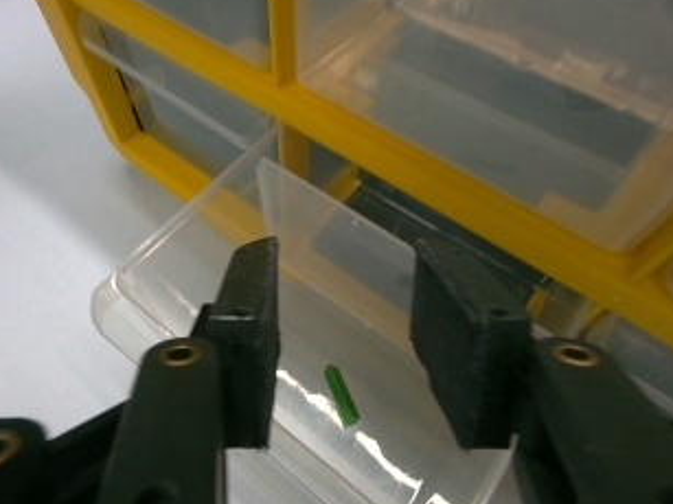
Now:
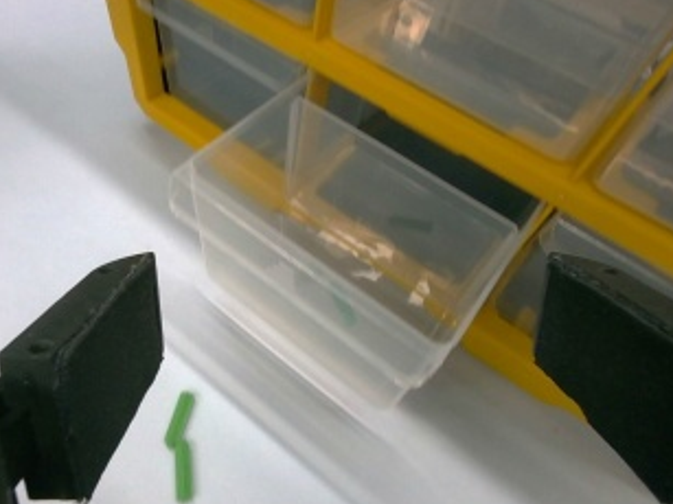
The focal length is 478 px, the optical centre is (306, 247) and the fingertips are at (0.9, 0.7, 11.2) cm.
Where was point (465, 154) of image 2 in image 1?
[476, 232]
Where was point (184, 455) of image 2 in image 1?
out of view
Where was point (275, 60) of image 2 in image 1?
[238, 107]
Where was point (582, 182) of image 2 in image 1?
[647, 284]
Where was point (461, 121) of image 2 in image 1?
[469, 189]
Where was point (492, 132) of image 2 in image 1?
[512, 206]
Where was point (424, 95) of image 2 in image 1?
[419, 152]
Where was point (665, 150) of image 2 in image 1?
out of view
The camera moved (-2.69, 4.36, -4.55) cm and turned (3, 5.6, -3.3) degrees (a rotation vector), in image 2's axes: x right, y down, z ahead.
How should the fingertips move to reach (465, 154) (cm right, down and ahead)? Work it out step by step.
Same point in image 1: (476, 232)
Lens distortion: small
With the camera's turn undone = (476, 232) rotated by (-3, -5.6, 3.3) degrees = (425, 265)
Parallax in y = 265 − 154 = 111 px
Pixels from centre = 265 − 247 = 18 px
Depth = (focal length × move down − pixels from centre × move ahead) ÷ parallax = (478 × 4.36 − 18 × (-4.55)) ÷ 111 = (2084.08 − (-81.9)) ÷ 111 = 2165.98 ÷ 111 = 19.5 cm
Right of the camera = (x − centre x) × depth ÷ focal length = (465 − 306) × 19.5 ÷ 478 = 6.5 cm
Down from the camera = (y − centre y) × depth ÷ focal length = (154 − 247) × 19.5 ÷ 478 = -3.8 cm
From the fingertips = (right, down, depth) − fingertips = (6.5, -3.8, 19.5) − (0.9, 0.7, 11.2) = (5.6, -4.5, 8.3) cm
If I closed now, would that point be between the fingertips? no
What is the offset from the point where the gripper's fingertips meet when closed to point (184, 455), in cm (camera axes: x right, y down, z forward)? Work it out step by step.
Same point in image 1: out of view, so can't triangulate
Depth ≈ 21.6 cm
Right of the camera = (x − centre x) × depth ÷ focal length = (184 − 306) × 21.6 ÷ 478 = -5.5 cm
Down from the camera = (y − centre y) × depth ÷ focal length = (455 − 247) × 21.6 ÷ 478 = 9.4 cm
From the fingertips = (right, down, depth) − fingertips = (-5.5, 9.4, 21.6) − (0.9, 0.7, 11.2) = (-6.4, 8.7, 10.4) cm
If I closed now, would that point be between the fingertips? no
